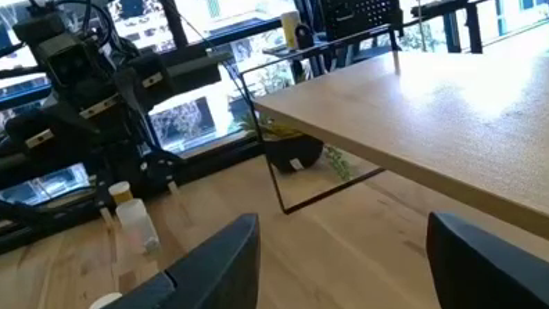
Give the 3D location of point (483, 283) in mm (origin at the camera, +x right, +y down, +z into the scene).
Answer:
(37, 23, 77)

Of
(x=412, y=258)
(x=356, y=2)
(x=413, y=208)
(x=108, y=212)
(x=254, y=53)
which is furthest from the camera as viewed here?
(x=254, y=53)

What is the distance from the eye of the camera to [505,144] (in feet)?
0.746

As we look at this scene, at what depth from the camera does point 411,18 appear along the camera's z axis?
2.549 meters

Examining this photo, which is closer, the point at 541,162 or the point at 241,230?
the point at 241,230

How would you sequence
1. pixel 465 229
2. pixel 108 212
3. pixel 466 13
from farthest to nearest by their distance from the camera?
pixel 466 13 > pixel 108 212 > pixel 465 229

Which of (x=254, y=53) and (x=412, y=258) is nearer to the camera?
(x=412, y=258)

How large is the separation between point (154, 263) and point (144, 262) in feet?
0.057

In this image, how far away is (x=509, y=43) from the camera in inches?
169.02

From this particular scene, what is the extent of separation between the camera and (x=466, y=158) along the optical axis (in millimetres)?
225

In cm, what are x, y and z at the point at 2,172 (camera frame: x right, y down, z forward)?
(-58.0, 3.9, 100.0)

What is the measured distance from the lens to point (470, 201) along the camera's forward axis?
202 millimetres

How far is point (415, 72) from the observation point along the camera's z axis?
1.411 feet

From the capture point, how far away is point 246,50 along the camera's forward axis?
3.463 m

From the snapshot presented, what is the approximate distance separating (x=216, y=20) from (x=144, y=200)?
2.848 meters

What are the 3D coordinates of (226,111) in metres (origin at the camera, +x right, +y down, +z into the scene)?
(-0.279, -0.257, 2.720)

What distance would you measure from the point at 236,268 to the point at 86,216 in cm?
70.6

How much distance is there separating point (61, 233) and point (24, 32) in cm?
30.4

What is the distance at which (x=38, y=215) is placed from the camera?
27.29 inches

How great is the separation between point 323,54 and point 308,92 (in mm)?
2071

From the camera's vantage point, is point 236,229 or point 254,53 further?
point 254,53

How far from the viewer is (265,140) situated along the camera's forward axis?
66.0 cm
